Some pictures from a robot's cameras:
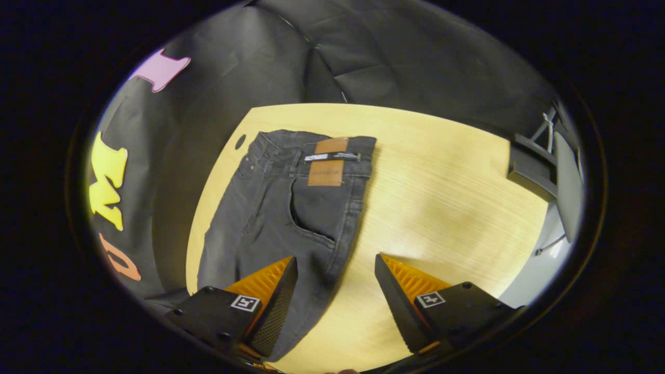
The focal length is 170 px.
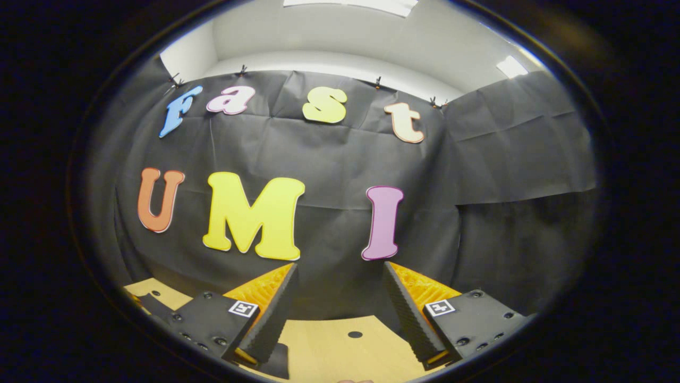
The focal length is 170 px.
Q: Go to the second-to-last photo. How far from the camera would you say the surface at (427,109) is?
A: 64.8cm
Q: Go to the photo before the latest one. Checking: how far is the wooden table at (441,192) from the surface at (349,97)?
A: 79.6cm
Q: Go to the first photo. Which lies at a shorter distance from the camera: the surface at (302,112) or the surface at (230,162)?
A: the surface at (302,112)
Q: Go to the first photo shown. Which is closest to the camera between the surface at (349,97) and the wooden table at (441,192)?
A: the wooden table at (441,192)
